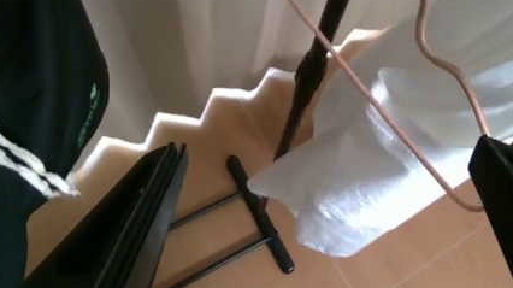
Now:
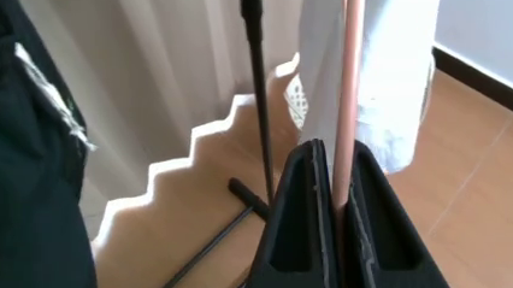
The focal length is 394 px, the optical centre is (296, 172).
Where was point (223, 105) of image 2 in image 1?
[253, 77]
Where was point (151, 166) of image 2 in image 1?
[157, 114]
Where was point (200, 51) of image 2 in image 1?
[248, 21]
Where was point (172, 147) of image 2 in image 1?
[184, 105]
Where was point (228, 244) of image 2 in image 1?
[206, 223]
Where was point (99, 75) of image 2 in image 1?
[128, 19]
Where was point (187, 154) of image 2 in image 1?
[198, 115]
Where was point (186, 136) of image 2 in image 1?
[202, 98]
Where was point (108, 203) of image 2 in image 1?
[103, 137]
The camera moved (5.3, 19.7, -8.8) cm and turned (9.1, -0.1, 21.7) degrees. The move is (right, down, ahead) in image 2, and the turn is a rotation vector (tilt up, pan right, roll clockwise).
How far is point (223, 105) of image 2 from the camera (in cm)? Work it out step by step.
Same point in image 1: (253, 77)
Lens distortion: small
Corrected for the turn = (253, 77) rotated by (-9.1, 0.1, -21.7) degrees = (235, 162)
Parallax in y = 162 − 105 = 57 px
Pixels from centre = 162 − 172 = -10 px
Depth = (focal length × move down − pixels from centre × move ahead) ÷ parallax = (394 × 19.7 − (-10) × (-8.8)) ÷ 57 = (7761.8 − 88) ÷ 57 = 7673.8 ÷ 57 = 134.6 cm
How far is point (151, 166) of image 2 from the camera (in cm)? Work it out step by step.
Same point in image 1: (157, 114)
Lens distortion: small
Corrected for the turn = (157, 114) rotated by (-9.1, 0.1, -21.7) degrees = (158, 231)
Parallax in y = 231 − 166 = 65 px
Pixels from centre = 231 − 172 = 59 px
Depth = (focal length × move down − pixels from centre × move ahead) ÷ parallax = (394 × 19.7 − 59 × (-8.8)) ÷ 65 = (7761.8 − (-519.2)) ÷ 65 = 8281 ÷ 65 = 127.4 cm
